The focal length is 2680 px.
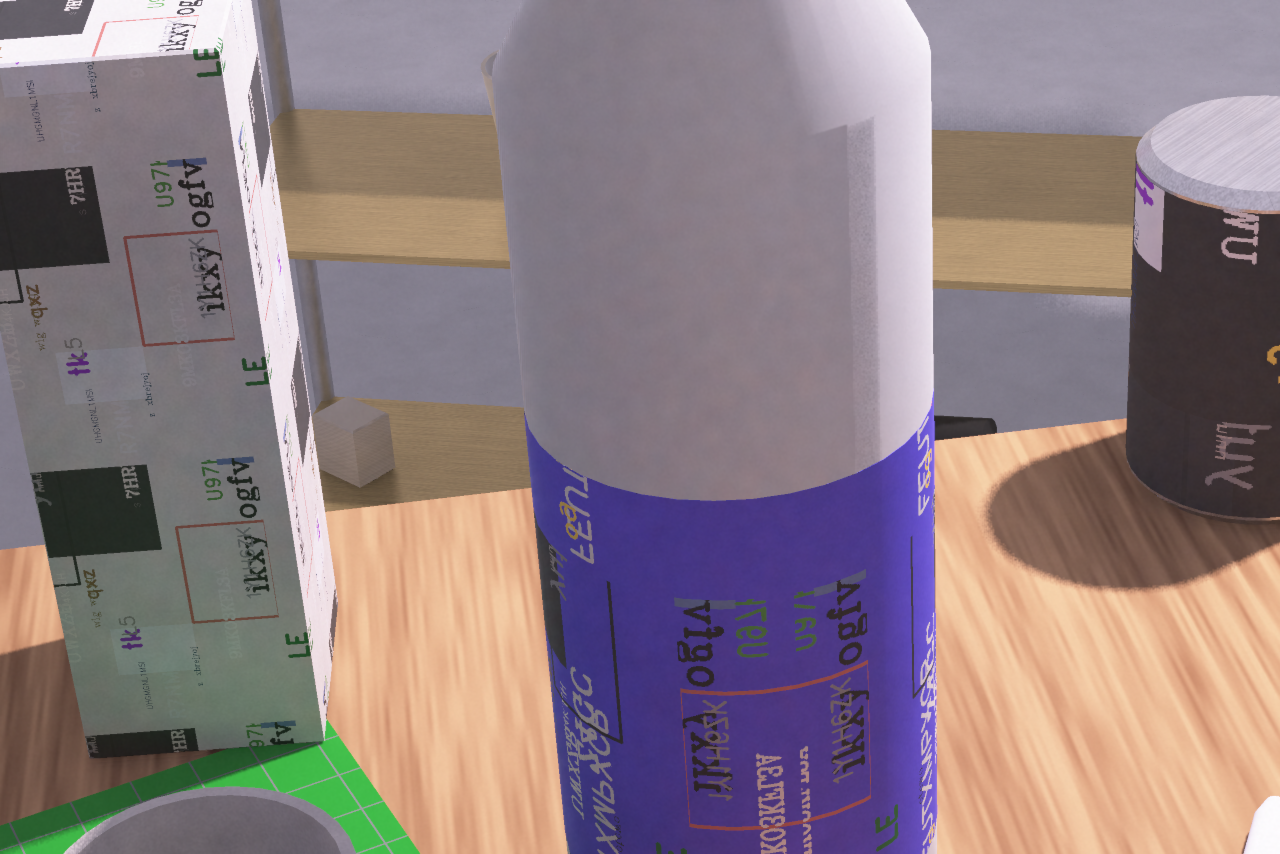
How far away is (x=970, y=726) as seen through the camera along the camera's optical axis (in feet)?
2.374

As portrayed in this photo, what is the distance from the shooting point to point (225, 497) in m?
0.693

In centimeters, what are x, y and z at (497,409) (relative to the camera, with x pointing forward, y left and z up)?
(207.2, 11.0, 1.4)

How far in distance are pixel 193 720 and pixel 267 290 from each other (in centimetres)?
12.5

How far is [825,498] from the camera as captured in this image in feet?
1.781

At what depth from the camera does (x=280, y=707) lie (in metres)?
0.727

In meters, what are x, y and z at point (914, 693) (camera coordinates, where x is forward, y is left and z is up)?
(0.589, -0.060, -0.059)

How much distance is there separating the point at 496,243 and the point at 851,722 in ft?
3.984

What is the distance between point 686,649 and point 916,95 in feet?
0.411

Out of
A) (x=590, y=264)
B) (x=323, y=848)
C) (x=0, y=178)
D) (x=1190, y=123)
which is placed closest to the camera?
(x=590, y=264)

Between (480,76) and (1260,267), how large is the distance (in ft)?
8.504

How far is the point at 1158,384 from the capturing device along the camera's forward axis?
791 millimetres

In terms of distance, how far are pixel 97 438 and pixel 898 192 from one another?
0.826ft

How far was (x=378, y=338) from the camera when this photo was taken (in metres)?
2.718

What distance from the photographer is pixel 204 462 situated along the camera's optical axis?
68.8cm

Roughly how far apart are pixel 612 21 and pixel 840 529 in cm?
11.7

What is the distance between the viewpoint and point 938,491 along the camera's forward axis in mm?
827

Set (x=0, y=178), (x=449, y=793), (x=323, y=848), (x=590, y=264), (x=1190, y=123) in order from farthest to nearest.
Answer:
(x=1190, y=123), (x=449, y=793), (x=0, y=178), (x=323, y=848), (x=590, y=264)

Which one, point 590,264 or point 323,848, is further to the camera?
point 323,848

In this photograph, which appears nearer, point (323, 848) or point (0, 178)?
point (323, 848)

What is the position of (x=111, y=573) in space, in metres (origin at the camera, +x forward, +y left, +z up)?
(0.703, 0.139, -0.038)

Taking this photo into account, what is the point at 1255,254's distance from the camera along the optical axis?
0.751 meters

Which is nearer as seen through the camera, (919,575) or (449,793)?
(919,575)
